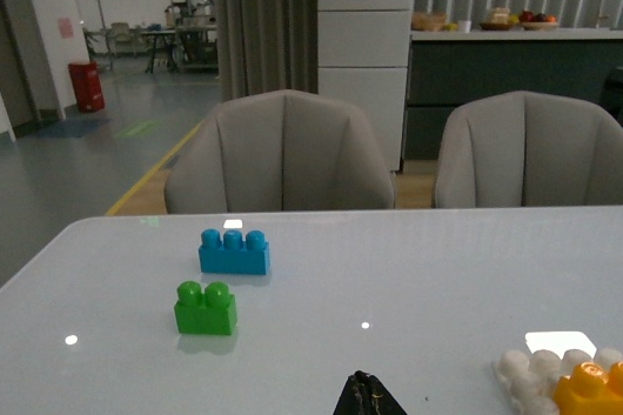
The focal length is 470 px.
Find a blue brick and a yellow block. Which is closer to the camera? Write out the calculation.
Blue brick: pixel (241, 256), depth ≈ 64.9 cm
Yellow block: pixel (611, 399), depth ≈ 38.1 cm
Compare the depths: 38.1 < 64.9
Closer: yellow block
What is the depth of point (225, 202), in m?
1.056
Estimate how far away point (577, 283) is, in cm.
63.8
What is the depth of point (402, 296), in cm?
61.3
